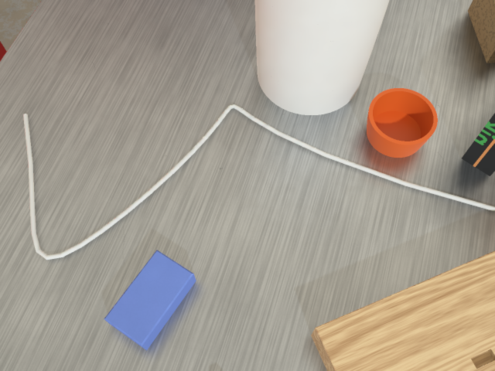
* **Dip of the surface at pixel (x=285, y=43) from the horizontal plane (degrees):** 89
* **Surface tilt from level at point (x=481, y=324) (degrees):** 0
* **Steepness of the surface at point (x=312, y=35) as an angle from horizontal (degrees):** 89
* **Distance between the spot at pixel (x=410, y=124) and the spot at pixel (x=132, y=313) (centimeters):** 24.5
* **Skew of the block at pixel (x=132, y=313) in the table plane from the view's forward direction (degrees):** 34
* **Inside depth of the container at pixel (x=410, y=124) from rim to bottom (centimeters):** 2.2
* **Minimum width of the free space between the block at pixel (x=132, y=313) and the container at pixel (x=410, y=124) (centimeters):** 16.3
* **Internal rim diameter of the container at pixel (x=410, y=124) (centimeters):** 4.4
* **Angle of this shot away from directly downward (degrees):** 27
